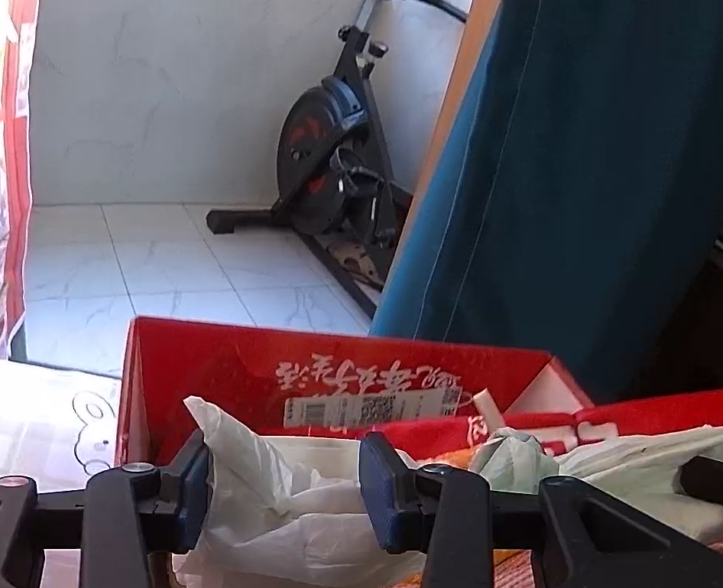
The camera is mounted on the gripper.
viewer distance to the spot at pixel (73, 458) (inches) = 14
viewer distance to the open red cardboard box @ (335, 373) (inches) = 14
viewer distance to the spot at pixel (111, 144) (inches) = 67
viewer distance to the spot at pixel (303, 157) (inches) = 68
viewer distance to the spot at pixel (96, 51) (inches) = 60
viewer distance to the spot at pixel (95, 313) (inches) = 50
